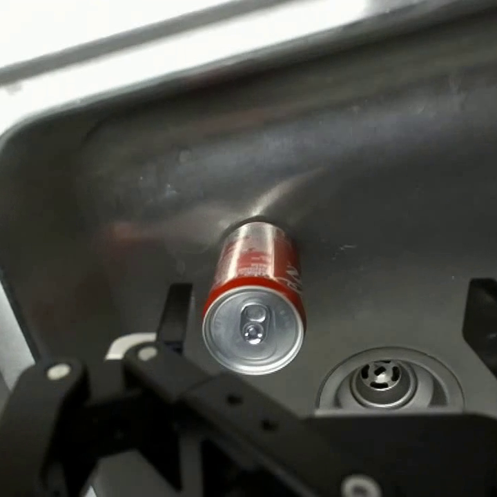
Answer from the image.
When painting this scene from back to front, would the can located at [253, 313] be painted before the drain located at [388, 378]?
No
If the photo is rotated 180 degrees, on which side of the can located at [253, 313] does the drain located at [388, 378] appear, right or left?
Left
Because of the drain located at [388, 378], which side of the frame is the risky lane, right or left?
Right
